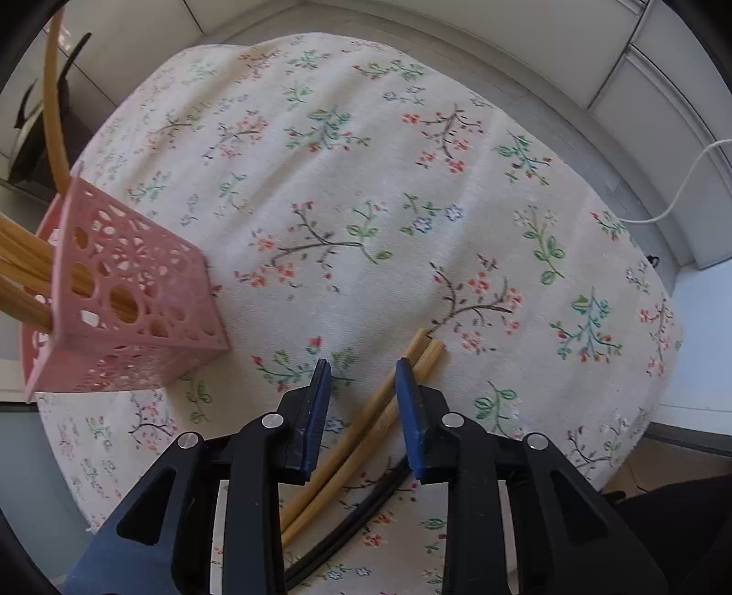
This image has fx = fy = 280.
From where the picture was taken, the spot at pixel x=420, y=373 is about 12.6 centimeters away.
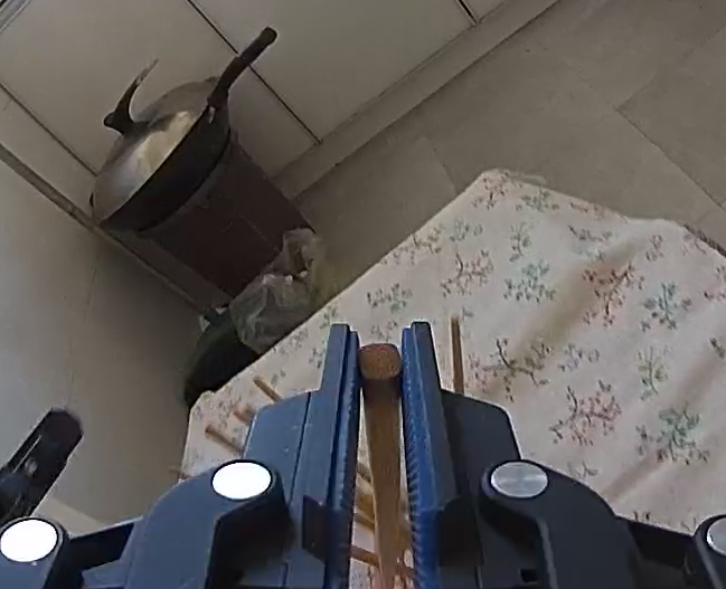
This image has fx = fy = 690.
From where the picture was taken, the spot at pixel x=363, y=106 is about 138.0 centimeters away.
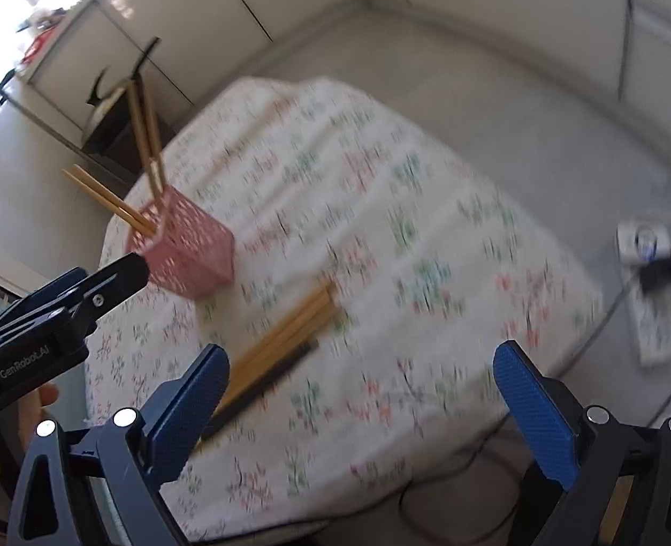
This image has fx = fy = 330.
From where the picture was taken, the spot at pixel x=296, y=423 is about 24.4 centimeters away.
